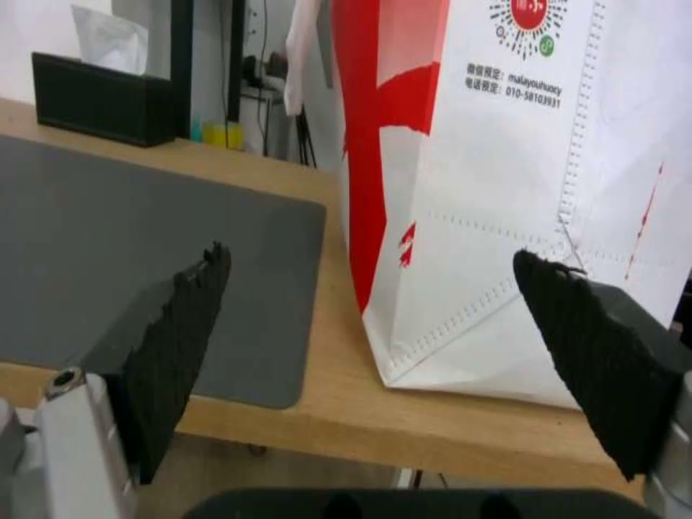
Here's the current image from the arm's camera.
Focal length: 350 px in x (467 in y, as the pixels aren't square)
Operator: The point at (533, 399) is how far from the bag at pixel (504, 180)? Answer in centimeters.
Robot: ~12.3 centimeters
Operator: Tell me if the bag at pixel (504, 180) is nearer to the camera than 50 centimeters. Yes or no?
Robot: Yes
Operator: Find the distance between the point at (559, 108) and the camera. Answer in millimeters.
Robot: The point at (559, 108) sits about 202 millimeters away.
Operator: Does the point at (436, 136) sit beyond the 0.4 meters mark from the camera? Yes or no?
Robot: No
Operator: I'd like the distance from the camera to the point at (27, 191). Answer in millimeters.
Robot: The point at (27, 191) sits about 393 millimeters away.
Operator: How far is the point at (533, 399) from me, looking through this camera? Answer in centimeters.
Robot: 24.8 centimeters or so.
